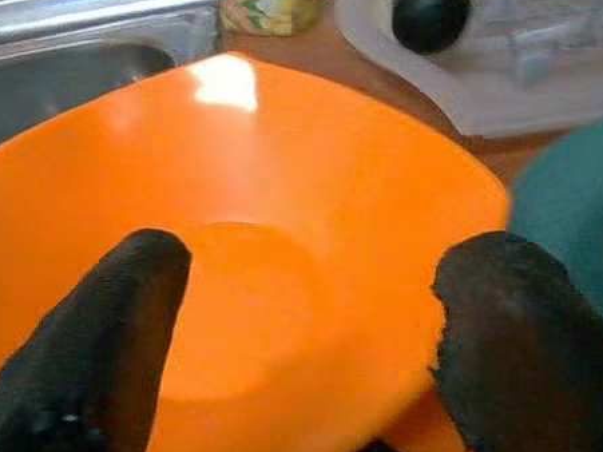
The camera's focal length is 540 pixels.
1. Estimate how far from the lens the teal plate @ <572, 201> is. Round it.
Measured from the camera, the teal plate @ <572, 201> is 0.22 m away.
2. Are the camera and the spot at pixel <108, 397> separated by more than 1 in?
yep
